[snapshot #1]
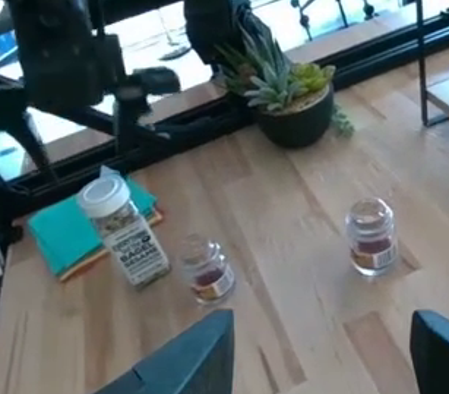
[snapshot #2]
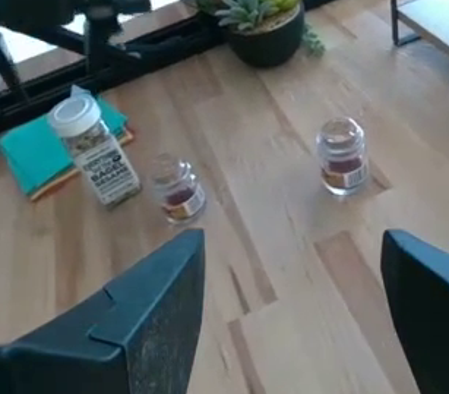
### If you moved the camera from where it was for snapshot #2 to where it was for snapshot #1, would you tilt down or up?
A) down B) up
B

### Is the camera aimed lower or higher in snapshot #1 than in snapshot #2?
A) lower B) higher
B

